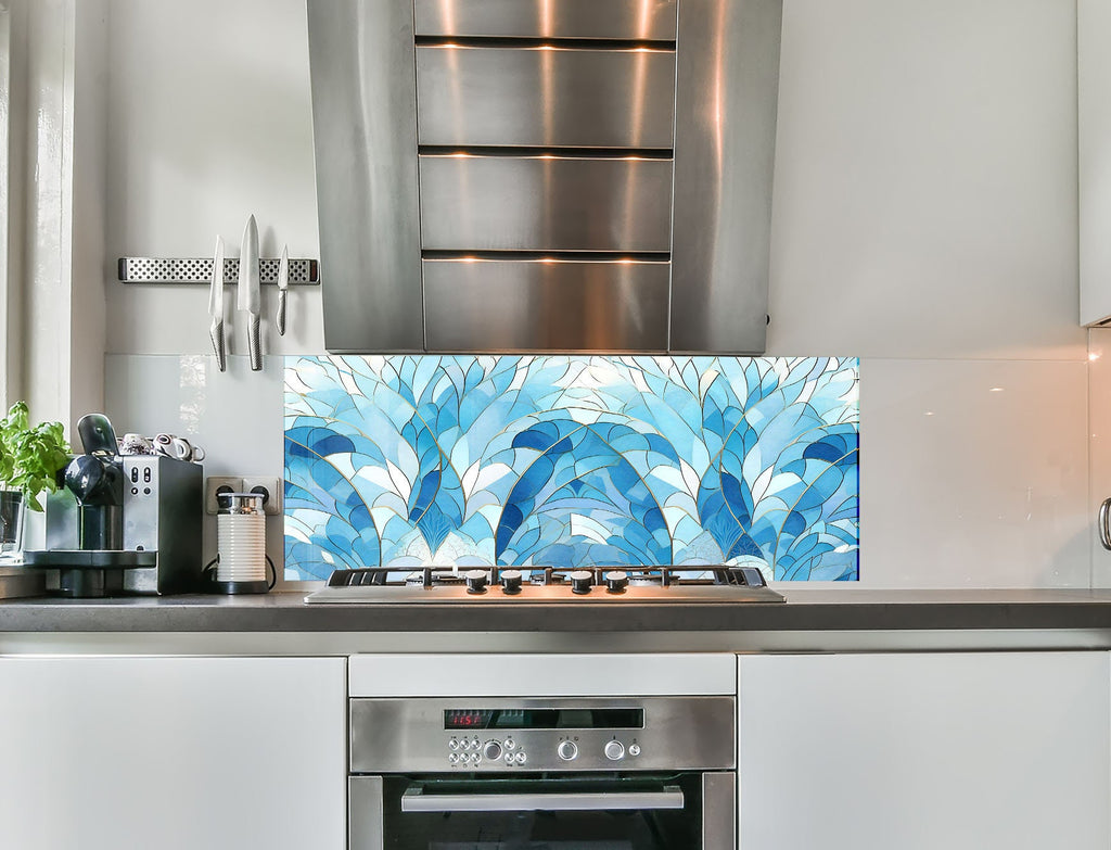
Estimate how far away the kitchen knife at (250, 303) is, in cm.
202.7
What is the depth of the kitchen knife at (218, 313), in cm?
203.1
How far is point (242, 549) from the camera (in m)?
1.893
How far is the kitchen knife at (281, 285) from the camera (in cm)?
204.3
